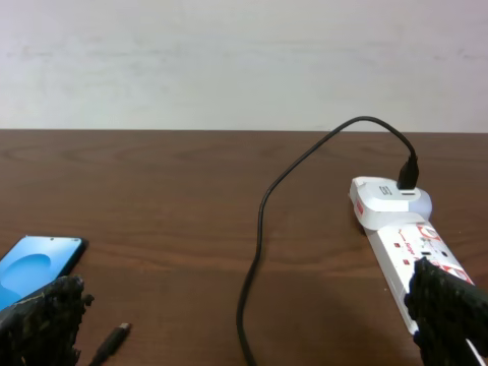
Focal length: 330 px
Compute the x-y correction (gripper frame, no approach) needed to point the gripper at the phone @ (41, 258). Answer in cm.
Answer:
Go 19.4 cm left and 13.5 cm down.
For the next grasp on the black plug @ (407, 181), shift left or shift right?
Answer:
Right for the black plug @ (407, 181).
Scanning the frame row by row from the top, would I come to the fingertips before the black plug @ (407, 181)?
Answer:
No.
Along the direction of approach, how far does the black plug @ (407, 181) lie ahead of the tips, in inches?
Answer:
I'd say 8.6 in.
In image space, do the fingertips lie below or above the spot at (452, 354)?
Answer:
The fingertips appear above the spot at (452, 354) in the photo.
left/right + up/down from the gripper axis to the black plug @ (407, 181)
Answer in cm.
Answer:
Go 16.6 cm right and 6.1 cm down.
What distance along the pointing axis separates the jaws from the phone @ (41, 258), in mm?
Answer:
193 mm from the fingertips.
